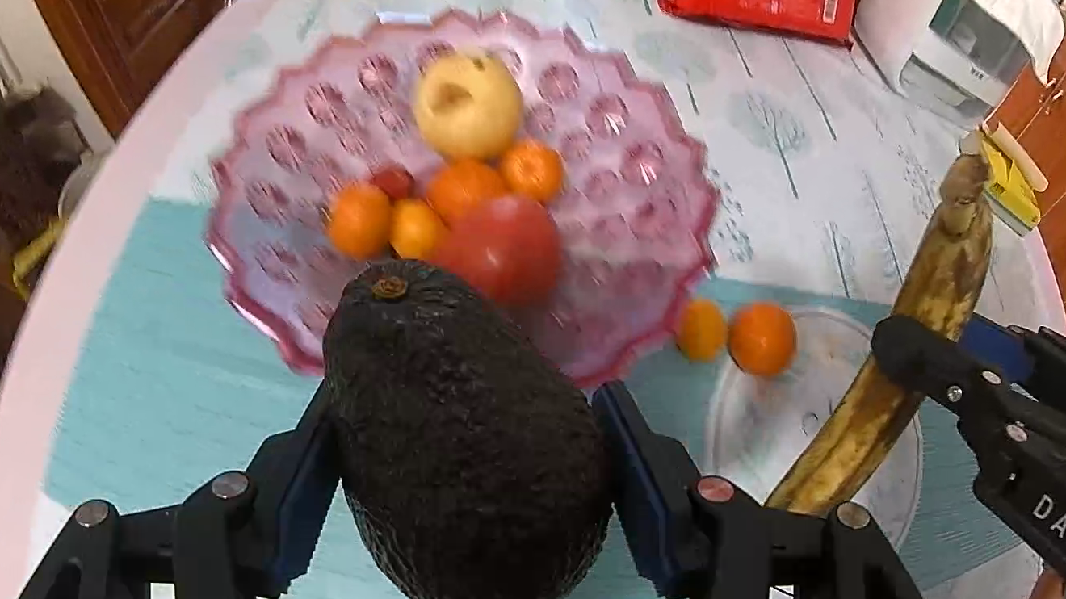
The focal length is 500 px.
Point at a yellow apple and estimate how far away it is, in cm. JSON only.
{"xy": [467, 102], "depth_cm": 28.2}
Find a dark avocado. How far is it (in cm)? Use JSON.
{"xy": [476, 462], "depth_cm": 7.8}
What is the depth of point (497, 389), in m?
0.09
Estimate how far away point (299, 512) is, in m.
0.07
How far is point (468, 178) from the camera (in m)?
0.28
